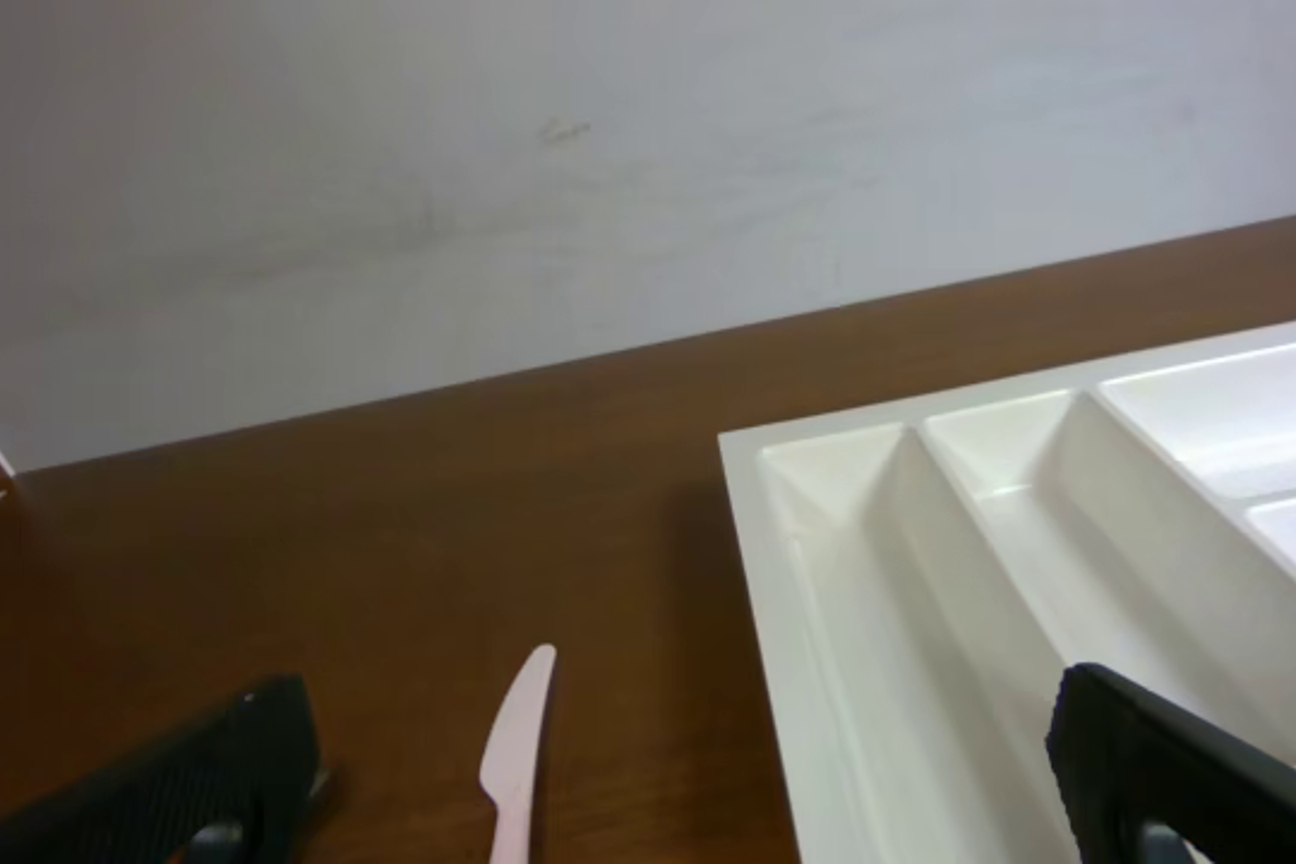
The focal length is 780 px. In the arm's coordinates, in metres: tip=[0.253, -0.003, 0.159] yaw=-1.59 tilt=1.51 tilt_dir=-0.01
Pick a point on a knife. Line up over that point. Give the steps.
Knife: pixel (507, 771)
Spot straight below the gripper: below the image
Error right in the image: about -0.100 m
Error up in the image: about 0.129 m
Image right, in the arm's axes = (cos(yaw), sin(yaw)) = (cos(-1.59), sin(-1.59)) = (-0.019, -1.000)
Image up, in the arm's axes = (-sin(yaw), cos(yaw)) = (1.000, -0.019)
Move = error right * image right + error up * image up = -0.100 * (-0.019, -1.000) + 0.129 * (1.000, -0.019) = (0.131, 0.098) m
New position = tip + move = (0.253, -0.003) + (0.131, 0.098) = (0.384, 0.095) m
Distance to move = sqrt(0.131^2 + 0.098^2) = 0.164 m
Lined up before moving (within 0.02 m)? 0.164 >= 0.02, so no
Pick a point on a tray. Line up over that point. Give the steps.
Tray: pixel (1162, 512)
Spot straight below the gripper: below the image
Error right in the image: about 0.169 m
Error up in the image: about 0.190 m
Image right, in the arm's axes = (cos(yaw), sin(yaw)) = (cos(-1.59), sin(-1.59)) = (-0.019, -1.000)
Image up, in the arm's axes = (-sin(yaw), cos(yaw)) = (1.000, -0.019)
Move = error right * image right + error up * image up = 0.169 * (-0.019, -1.000) + 0.190 * (1.000, -0.019) = (0.187, -0.173) m
New position = tip + move = (0.253, -0.003) + (0.187, -0.173) = (0.440, -0.176) m
Distance to move = sqrt(0.187^2 + (-0.173)^2) = 0.255 m
Lined up before moving (within 0.02 m)? 0.255 >= 0.02, so no
